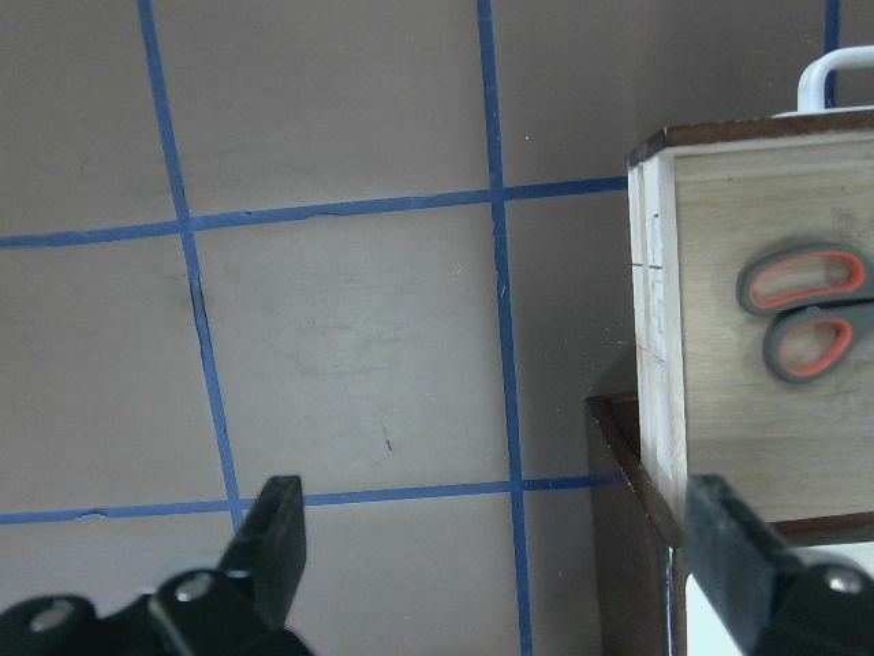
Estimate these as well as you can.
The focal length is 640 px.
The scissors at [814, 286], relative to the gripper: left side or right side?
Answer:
I'm going with right.
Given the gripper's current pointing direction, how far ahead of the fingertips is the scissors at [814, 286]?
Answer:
Looks like 21.9 cm.
